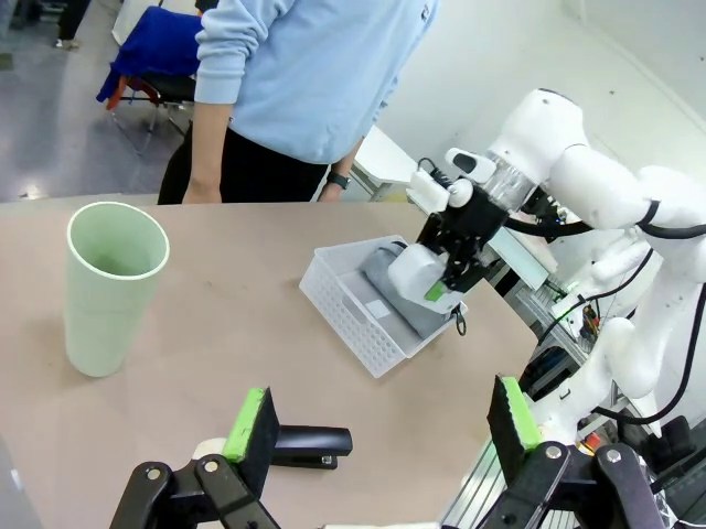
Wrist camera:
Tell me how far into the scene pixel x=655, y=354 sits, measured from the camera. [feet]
2 feet
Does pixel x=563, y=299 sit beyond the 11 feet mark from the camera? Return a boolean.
False
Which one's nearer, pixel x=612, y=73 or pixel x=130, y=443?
Pixel x=130, y=443
